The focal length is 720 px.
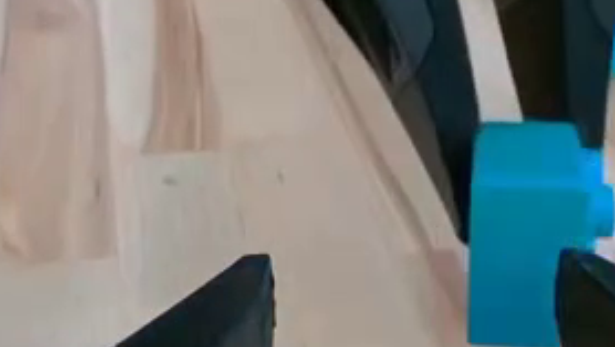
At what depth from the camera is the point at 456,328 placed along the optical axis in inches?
8.92

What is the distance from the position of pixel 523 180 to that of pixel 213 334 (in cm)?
6.3

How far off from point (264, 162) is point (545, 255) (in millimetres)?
169

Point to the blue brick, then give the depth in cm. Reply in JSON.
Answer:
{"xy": [532, 228], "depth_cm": 11.8}

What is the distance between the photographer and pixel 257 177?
0.271m

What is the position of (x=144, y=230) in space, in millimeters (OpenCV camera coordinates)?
(-54, 19, 247)

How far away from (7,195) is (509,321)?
0.189 meters

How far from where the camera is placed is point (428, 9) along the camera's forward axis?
13.2 cm

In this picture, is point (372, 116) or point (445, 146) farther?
point (372, 116)

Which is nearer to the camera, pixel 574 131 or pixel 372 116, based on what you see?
pixel 574 131

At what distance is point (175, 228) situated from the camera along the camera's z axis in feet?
0.816

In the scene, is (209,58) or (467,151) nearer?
(467,151)

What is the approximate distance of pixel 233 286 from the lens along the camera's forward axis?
93 mm

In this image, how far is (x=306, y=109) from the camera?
306 mm

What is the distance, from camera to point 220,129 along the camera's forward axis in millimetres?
290

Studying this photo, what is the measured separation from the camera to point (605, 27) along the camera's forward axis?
139 millimetres

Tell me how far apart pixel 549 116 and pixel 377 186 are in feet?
0.421

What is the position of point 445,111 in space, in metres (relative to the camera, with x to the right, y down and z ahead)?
(0.027, -0.012, 0.136)
